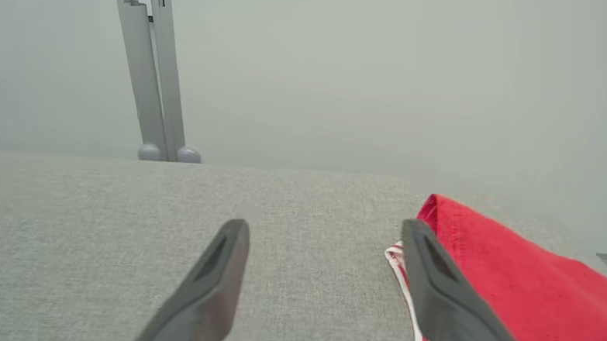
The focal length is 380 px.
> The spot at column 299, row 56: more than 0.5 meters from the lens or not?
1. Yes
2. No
1
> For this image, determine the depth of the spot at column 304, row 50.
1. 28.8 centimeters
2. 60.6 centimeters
2
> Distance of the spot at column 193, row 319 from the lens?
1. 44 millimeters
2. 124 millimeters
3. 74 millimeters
3
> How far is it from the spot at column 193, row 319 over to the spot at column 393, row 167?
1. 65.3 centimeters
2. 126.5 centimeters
1
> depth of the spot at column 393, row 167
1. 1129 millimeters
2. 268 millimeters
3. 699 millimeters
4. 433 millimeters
3
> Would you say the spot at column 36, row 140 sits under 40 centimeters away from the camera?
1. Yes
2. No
2
